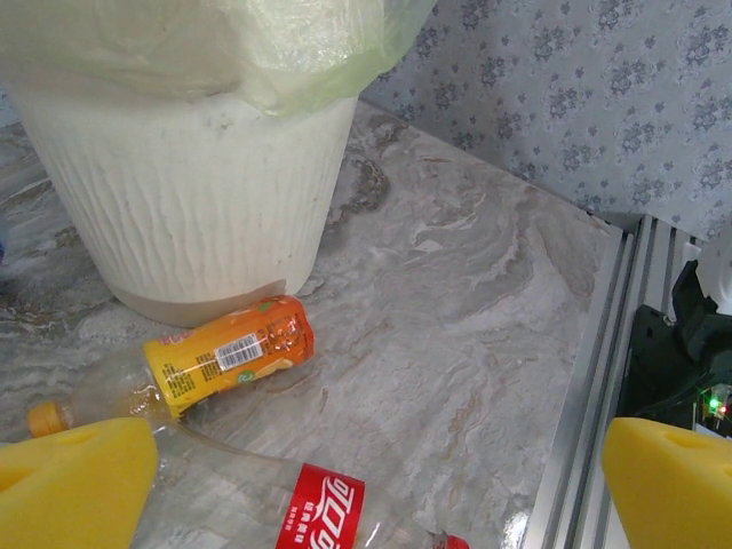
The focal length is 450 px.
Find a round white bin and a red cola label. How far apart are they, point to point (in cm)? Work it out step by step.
Round white bin: pixel (183, 206), depth ≈ 28.1 cm
Red cola label: pixel (324, 509), depth ≈ 27.9 cm
Offset across the image ≈ 20.9 cm
Depth offset = 28.1 − 27.9 = 0.2 cm
Total distance = √(offset across the image² + depth offset²) = √(20.9² + 0.2²) = 20.9 cm
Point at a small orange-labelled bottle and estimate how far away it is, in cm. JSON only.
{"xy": [229, 355], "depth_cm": 34.0}
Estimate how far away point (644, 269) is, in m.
0.603
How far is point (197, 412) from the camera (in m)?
0.363
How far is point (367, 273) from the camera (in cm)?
49.6
